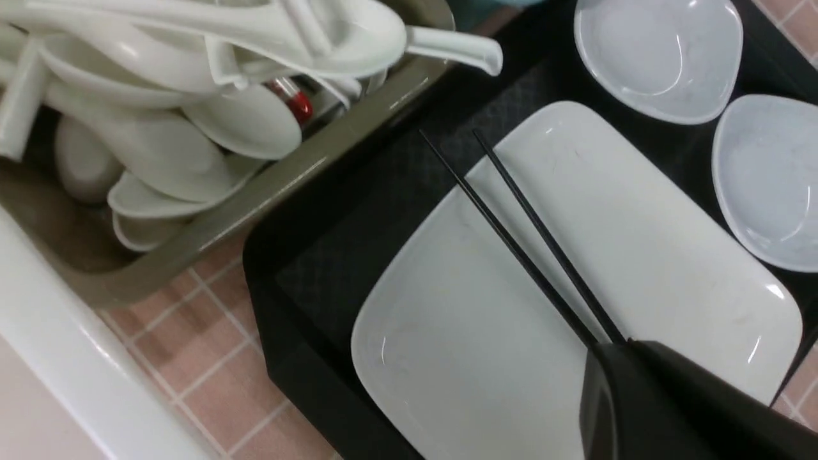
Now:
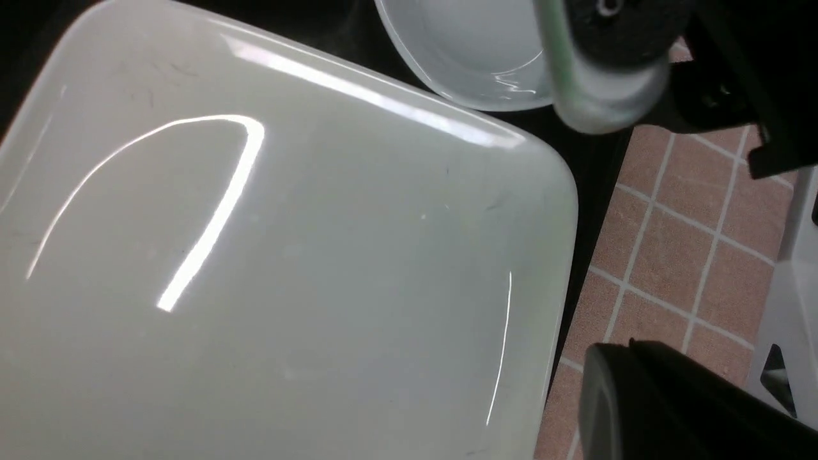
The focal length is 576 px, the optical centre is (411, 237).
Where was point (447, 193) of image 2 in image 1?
[717, 303]
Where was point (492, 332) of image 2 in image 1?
hidden
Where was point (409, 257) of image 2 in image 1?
[682, 335]
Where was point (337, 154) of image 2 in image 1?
[656, 248]
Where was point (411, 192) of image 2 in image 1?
[695, 293]
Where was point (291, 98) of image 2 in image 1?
[640, 200]
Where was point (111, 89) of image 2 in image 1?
[540, 152]
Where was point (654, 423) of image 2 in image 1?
on the gripper
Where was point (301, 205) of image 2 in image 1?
[625, 272]
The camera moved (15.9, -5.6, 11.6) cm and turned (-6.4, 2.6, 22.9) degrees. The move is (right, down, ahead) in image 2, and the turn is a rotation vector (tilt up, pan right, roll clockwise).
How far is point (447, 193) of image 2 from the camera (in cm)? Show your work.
In image 1: (717, 303)
Lens distortion: small
Without the rotation = (717, 303) rotated by (6.4, -2.6, -22.9) degrees = (675, 123)
Shift in x = 675 - 447 = 228 px
Pixels from centre = 675 - 411 = 264 px
Depth = (focal length * move right - pixels from centre * move ahead) / shift = (576 * 15.9 - 264 * 11.6) / 228 = (9158.4 - 3062.4) / 228 = 6096 / 228 = 26.7 cm
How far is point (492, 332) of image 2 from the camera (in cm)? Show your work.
In image 1: hidden, so can't triangulate
Depth ~ 26.0 cm
